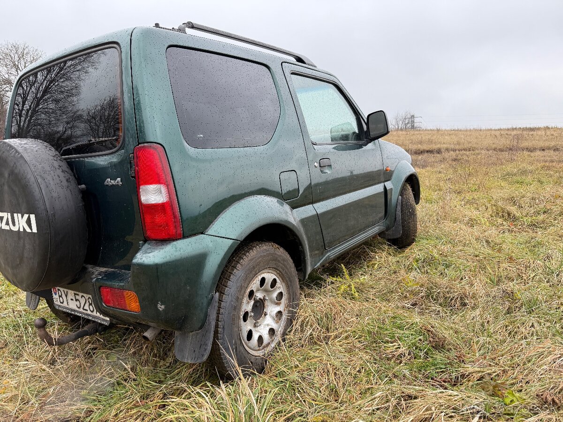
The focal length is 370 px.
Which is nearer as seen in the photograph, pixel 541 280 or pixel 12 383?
pixel 12 383

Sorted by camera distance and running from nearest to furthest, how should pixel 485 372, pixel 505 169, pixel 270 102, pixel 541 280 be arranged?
pixel 485 372
pixel 270 102
pixel 541 280
pixel 505 169

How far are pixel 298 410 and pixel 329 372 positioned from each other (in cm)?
31

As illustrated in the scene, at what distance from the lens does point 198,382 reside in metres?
1.98

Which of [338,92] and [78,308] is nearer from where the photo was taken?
[78,308]

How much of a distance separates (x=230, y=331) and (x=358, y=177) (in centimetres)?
176

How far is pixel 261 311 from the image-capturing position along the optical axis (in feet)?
6.77

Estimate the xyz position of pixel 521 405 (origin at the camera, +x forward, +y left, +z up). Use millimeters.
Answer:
(1643, -1068, -866)

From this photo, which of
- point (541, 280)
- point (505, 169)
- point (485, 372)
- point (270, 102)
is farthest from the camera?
point (505, 169)

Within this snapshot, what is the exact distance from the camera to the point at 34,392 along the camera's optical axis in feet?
6.47

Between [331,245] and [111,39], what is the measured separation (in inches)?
74.0

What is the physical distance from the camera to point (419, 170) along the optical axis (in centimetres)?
1059

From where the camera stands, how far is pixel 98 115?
1748 millimetres

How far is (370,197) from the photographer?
3277mm

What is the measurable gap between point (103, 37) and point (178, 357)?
1553 millimetres

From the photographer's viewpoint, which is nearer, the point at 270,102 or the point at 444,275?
the point at 270,102

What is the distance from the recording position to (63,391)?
6.52 feet

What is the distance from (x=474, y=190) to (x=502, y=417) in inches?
246

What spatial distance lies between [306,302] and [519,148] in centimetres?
1436

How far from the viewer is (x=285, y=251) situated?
2.20 metres

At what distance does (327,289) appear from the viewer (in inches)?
114

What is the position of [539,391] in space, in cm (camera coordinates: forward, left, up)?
(172, -120, -84)

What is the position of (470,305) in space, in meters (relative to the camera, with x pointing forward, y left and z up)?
(2.66, -1.36, -0.68)
